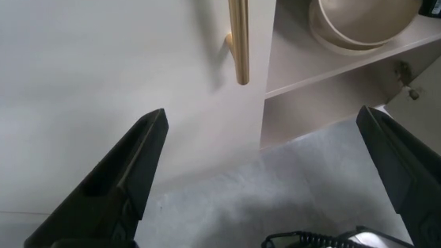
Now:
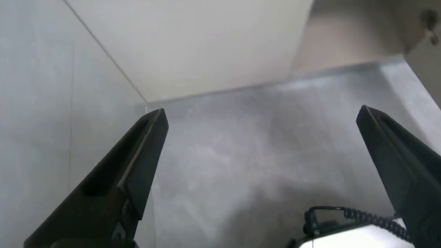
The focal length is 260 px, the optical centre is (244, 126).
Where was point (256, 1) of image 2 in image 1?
[188, 135]
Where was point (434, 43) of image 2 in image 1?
[414, 98]
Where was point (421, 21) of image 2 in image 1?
[396, 75]
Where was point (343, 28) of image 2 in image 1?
[310, 87]
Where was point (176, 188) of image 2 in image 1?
out of view
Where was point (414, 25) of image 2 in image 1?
[388, 75]
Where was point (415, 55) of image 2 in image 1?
[395, 107]
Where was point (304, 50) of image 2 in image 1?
[271, 121]
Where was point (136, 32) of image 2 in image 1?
[45, 196]
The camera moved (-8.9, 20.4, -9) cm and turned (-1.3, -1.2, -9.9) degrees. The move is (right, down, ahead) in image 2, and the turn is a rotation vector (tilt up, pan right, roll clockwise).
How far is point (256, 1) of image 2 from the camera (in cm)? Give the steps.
In image 1: (188, 135)
Lens distortion: small
Corrected for the turn = (188, 135) rotated by (1.3, 1.2, 9.9) degrees = (193, 120)
Disparity in y = 120 - 1 = 119 px
Pixels from centre = 120 - 126 = -6 px
Depth = (focal length * move down - pixels from centre * move ahead) / disparity = (260 * 20.4 - (-6) * (-9)) / 119 = (5304 - 54) / 119 = 5250 / 119 = 44.1 cm
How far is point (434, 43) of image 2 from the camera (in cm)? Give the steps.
In image 1: (414, 98)
Lens distortion: small
Corrected for the turn = (414, 98) rotated by (1.3, 1.2, 9.9) degrees = (425, 122)
Disparity in y = 122 - 43 = 79 px
Pixels from centre = 122 - 126 = -4 px
Depth = (focal length * move down - pixels from centre * move ahead) / disparity = (260 * 20.4 - (-4) * (-9)) / 79 = (5304 - 36) / 79 = 5268 / 79 = 66.7 cm
